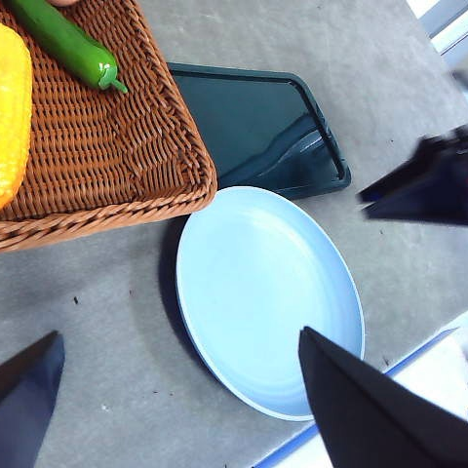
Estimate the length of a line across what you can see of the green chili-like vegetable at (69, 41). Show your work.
Physical size ≈ 3.2 cm
Endpoints: (56, 59), (81, 28)
Size in pixels = sqrt((81 - 56)^2 + (59 - 28)^2) = 40 px
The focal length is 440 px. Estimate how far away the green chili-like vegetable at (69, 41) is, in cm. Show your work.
Depth = focal length * physical size / size in pixels = 440 * 3.2 / 40 = 35.2 cm
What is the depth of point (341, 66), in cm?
67.5
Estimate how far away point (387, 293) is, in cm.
49.8
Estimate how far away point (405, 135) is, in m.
0.690
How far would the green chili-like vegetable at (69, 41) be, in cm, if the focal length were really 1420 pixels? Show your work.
Depth = focal length * physical size / size in pixels = 1420 * 3.2 / 40 = 113.6 cm
